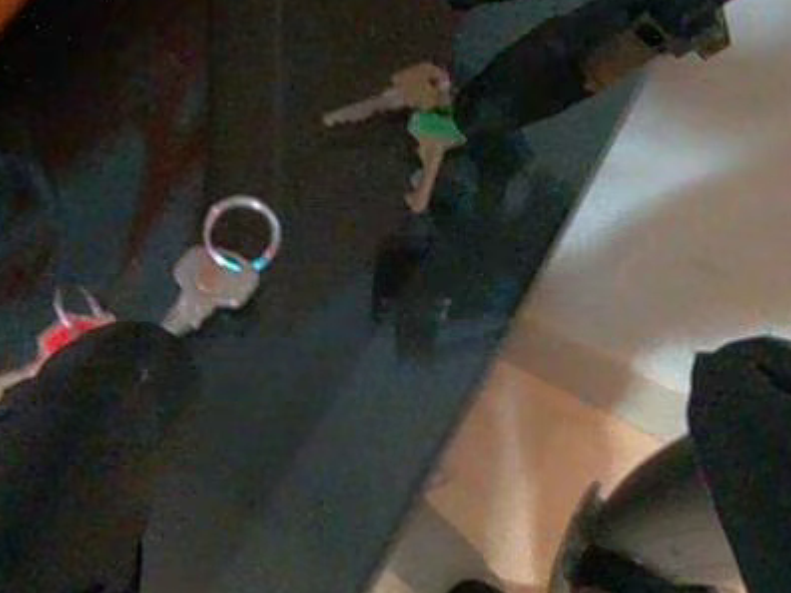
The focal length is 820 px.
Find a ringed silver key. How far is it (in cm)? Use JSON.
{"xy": [210, 286], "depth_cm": 25.0}
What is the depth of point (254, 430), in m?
0.234
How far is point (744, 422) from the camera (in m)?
0.091
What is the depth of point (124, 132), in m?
0.275
